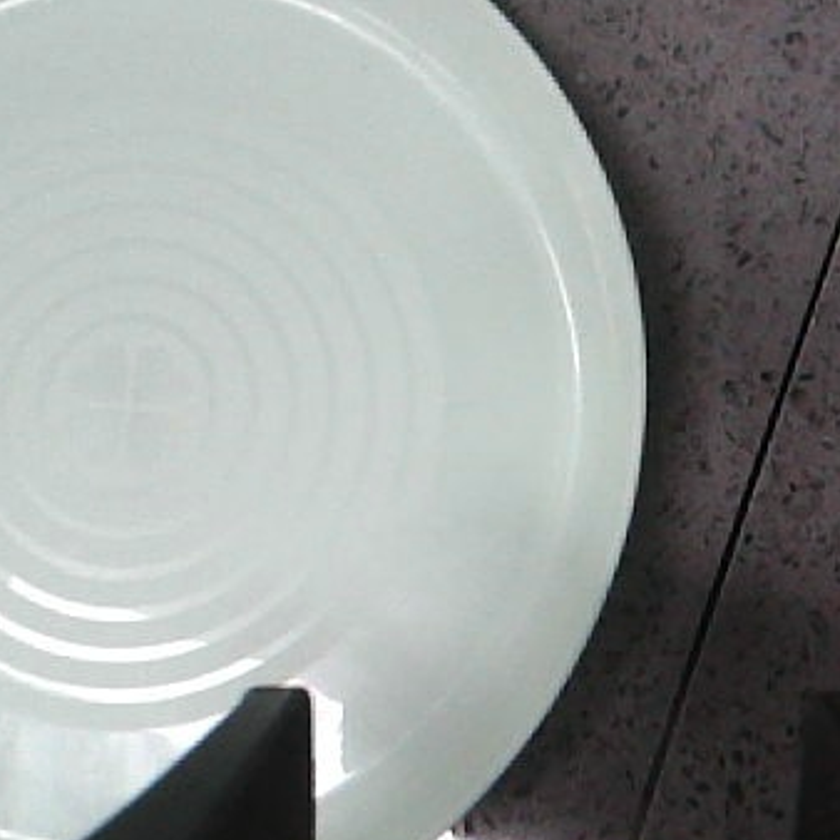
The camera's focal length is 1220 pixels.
Compared with the jaws, the pale green plate seen at 147,413 is off to the left.
Ignoring sideways offset, the pale green plate seen at 147,413 is ahead of the fingertips along the gripper's pointing direction by 11.6 cm.
